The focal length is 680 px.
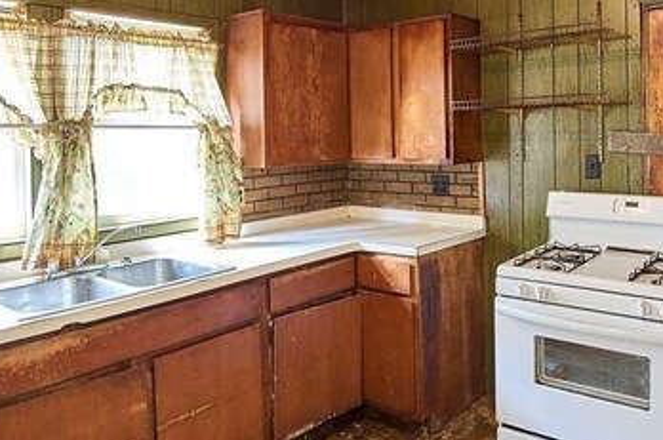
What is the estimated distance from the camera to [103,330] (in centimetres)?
234

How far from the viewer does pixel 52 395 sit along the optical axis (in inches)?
87.4

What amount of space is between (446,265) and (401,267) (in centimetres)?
26

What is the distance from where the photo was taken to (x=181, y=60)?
3.22 metres

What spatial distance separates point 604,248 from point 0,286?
2469 mm

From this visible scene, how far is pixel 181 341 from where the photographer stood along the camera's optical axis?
2.56 meters

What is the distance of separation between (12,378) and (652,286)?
6.77ft

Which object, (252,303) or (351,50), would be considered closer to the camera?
(252,303)

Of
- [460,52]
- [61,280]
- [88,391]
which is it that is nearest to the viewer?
[88,391]

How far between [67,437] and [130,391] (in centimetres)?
24

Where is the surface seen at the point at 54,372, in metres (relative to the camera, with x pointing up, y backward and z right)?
(-0.47, -2.22, -0.86)

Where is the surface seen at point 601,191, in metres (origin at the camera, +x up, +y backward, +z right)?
(0.13, -3.04, 1.25)

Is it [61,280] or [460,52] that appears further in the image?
[460,52]

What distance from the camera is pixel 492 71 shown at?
11.2 ft

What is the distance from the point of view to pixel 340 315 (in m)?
3.20

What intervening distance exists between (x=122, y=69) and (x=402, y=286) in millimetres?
1556

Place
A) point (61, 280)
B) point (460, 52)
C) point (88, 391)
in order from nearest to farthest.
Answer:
point (88, 391)
point (61, 280)
point (460, 52)

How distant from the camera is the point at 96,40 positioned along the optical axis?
2.90 meters

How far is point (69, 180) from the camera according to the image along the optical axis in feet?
9.28

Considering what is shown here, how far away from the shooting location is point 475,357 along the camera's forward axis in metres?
3.46

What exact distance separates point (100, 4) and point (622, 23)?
2260mm

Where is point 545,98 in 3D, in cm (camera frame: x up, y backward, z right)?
(59, -320, 104)
